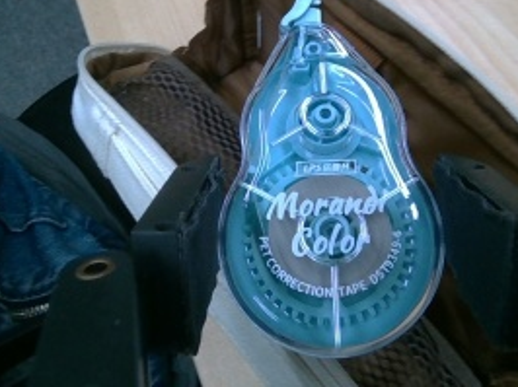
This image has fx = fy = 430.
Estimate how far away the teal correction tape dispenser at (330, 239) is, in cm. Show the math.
Physical size ≈ 6.3 cm
Edge pixels: (267, 63), (369, 349)
Apparent size = √((369 - 267)² + (349 - 63)²) = 304 px
Distance = focal length × physical size / apparent size = 430 × 6.3 / 304 = 8.9 cm
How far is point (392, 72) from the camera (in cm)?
15.5
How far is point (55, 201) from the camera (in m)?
0.29
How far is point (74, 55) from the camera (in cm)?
101.9
